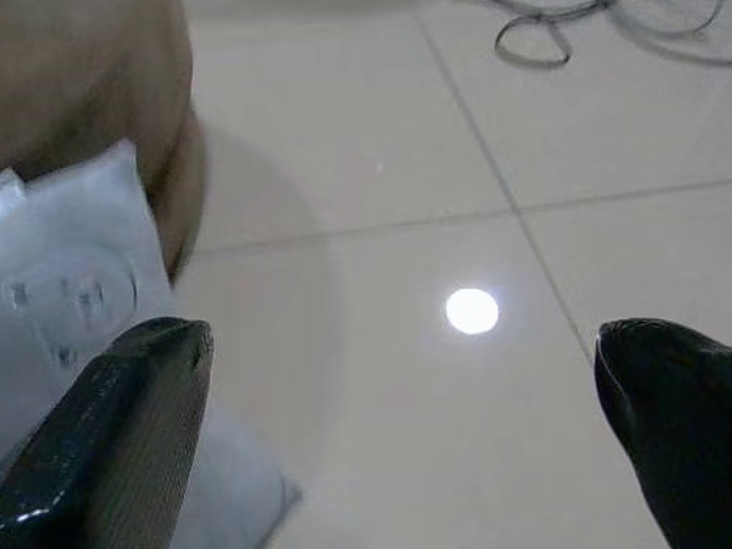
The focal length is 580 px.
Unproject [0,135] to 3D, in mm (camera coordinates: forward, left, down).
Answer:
(446, 278, -106)

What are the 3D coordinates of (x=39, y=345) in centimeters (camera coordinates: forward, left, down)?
(39.6, 22.3, 4.9)

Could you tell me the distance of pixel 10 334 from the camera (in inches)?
15.36

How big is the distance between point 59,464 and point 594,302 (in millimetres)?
797

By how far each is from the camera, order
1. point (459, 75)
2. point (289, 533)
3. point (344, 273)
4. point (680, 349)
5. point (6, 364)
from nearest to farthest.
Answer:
point (680, 349) → point (6, 364) → point (289, 533) → point (344, 273) → point (459, 75)

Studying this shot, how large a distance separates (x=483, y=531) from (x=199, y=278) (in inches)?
18.95

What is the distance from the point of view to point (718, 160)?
3.080 ft

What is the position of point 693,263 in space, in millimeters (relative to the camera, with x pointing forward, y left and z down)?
(823, -457, -15)

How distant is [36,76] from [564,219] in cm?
68.4

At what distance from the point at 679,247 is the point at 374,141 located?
0.481 metres

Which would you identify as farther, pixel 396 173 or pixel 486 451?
pixel 396 173

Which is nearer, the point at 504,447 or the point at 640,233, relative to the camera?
the point at 504,447

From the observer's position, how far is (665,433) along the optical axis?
8.3cm

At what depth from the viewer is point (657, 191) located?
89.7 centimetres

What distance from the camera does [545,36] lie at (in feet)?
3.768

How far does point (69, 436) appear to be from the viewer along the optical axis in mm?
62

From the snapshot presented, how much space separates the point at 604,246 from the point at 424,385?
35.0 cm

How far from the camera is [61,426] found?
0.064 metres

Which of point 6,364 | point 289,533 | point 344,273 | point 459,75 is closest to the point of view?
point 6,364

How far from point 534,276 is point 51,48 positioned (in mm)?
614

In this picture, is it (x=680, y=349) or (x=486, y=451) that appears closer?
(x=680, y=349)

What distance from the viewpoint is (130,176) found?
0.439 metres

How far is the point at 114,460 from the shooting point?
6.2cm
